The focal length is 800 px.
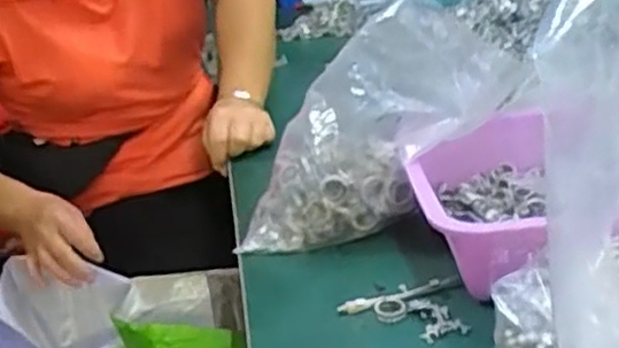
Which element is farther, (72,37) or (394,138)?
(72,37)

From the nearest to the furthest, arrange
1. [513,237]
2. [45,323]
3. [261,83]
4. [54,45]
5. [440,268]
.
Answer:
[513,237] < [440,268] < [54,45] < [45,323] < [261,83]

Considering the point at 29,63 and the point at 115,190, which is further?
the point at 115,190

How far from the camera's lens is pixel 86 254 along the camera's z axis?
0.983 m

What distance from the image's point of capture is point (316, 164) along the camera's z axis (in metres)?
0.713

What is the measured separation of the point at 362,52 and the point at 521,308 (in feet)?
1.014

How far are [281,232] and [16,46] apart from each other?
46.8 centimetres

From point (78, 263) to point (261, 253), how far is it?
0.383 m

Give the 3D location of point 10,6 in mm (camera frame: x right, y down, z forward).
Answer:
(-356, -200, 953)

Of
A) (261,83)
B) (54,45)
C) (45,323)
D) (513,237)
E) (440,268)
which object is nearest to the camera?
(513,237)

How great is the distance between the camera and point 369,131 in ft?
2.266

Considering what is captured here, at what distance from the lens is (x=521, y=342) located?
433mm

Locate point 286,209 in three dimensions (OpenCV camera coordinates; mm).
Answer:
(-20, 31, 690)

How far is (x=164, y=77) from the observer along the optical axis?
110.3 cm

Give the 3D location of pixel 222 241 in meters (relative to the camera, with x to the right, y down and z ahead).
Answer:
(-0.120, 0.094, 1.098)

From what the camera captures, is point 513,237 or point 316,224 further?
point 316,224

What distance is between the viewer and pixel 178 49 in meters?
1.152

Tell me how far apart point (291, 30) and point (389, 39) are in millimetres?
705

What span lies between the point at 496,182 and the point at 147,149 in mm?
575

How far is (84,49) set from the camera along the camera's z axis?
3.250ft

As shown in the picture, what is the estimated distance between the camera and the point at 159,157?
112.5cm

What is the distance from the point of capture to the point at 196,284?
0.935 metres
